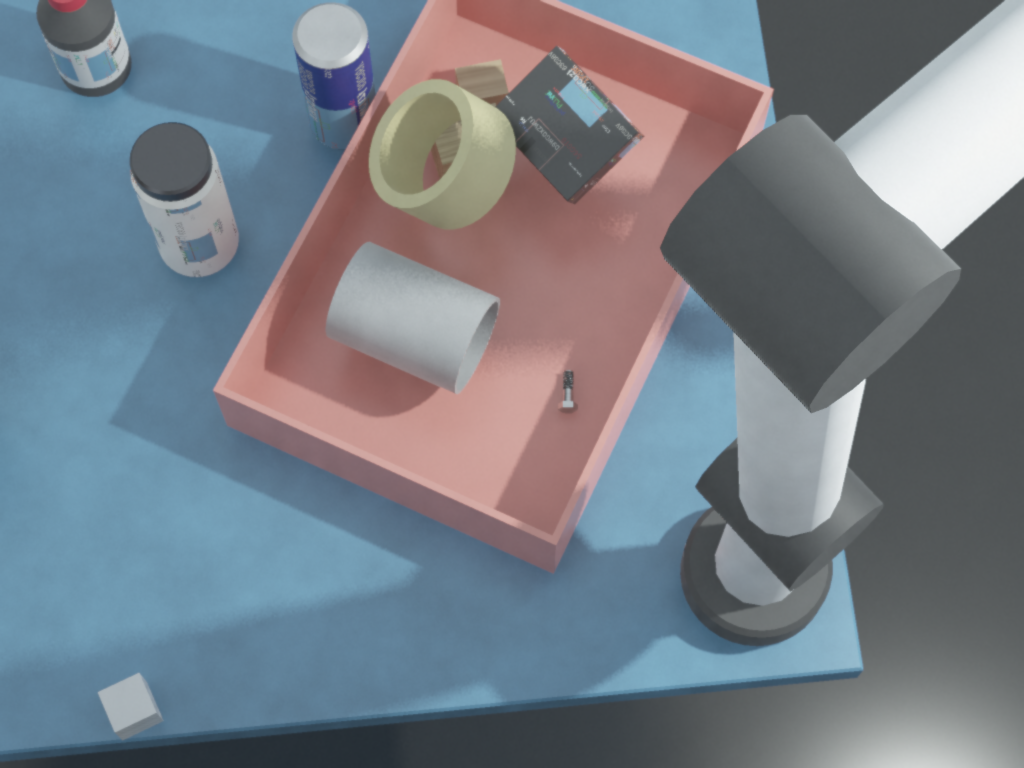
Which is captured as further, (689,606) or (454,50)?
(454,50)

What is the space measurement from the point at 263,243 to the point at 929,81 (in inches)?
31.18

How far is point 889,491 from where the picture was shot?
7.053 ft

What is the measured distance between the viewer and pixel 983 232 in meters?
2.254

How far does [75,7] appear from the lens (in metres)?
1.456

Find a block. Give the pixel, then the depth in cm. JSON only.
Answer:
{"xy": [483, 81], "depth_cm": 153.1}

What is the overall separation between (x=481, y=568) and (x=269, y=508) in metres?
0.158

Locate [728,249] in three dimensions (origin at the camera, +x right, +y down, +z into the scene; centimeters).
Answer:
(8.1, -5.1, 75.8)

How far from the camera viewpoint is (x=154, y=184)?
1369 mm

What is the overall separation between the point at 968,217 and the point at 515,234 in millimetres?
738

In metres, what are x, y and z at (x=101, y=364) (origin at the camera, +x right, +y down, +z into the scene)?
(-0.300, -0.014, 1.477)

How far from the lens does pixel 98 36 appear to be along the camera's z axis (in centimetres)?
148.0

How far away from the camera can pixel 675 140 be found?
1538 millimetres

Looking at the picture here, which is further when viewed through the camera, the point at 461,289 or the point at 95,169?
the point at 95,169

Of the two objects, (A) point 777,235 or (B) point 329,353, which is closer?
(A) point 777,235

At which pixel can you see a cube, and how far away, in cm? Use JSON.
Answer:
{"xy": [130, 706], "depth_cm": 136.1}

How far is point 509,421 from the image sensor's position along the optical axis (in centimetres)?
146.0

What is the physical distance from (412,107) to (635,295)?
21.5 cm

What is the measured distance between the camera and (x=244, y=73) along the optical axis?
1.560 m
